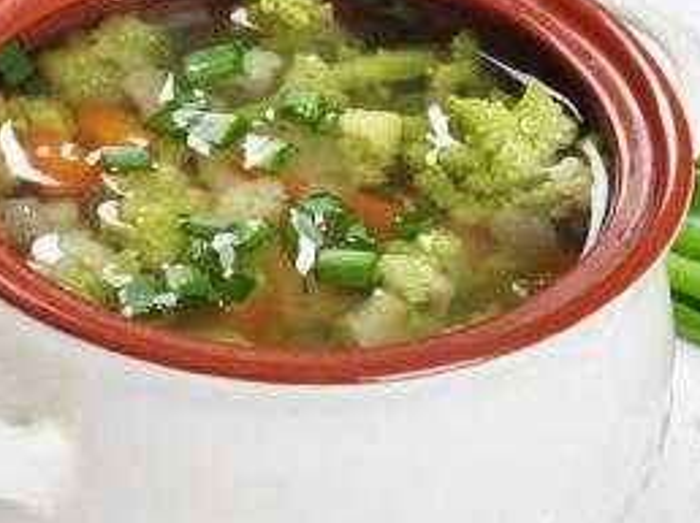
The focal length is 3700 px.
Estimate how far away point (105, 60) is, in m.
0.682
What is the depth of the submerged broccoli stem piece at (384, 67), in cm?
68.7
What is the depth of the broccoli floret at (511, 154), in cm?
66.3
